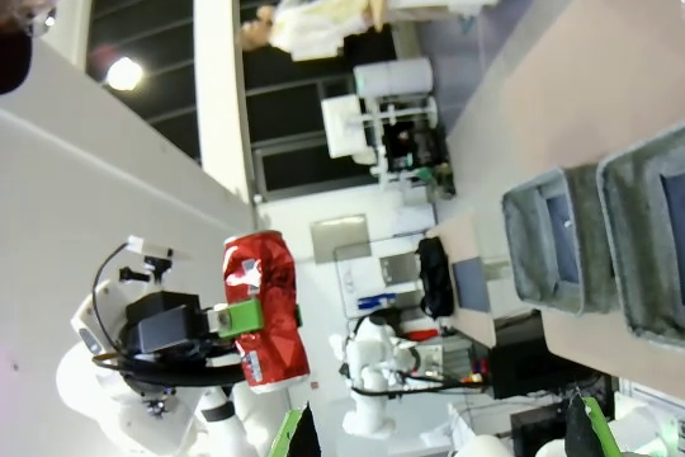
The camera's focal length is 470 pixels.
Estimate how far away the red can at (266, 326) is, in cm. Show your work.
True size ≈ 12.4 cm
Edges: (253, 234), (276, 389)
Apparent size = sqrt((276 - 253)^2 + (389 - 234)^2) = 157 px
Depth = focal length * true size / apparent size = 470 * 12.4 / 157 = 37.1 cm
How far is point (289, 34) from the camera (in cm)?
303.8
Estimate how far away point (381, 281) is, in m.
5.553
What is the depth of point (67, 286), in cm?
184.8
